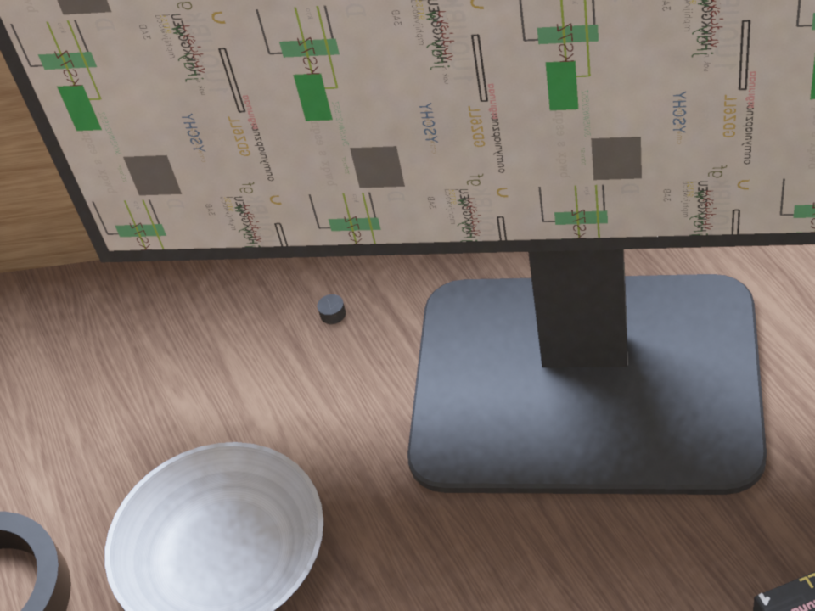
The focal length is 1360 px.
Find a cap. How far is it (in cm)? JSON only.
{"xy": [331, 309], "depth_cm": 94.1}
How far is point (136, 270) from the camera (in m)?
1.009
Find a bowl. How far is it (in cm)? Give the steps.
Pixel: (215, 532)
Endpoints: (110, 526), (322, 526)
Apparent size = 322 - 110 = 212 px
Physical size ≈ 13.3 cm
Depth = focal length * physical size / apparent size = 1360 * 13.3 / 212 = 85.3 cm
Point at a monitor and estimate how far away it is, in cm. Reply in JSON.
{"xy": [469, 171], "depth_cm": 73.9}
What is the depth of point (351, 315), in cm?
95.0
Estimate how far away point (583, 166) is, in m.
0.728
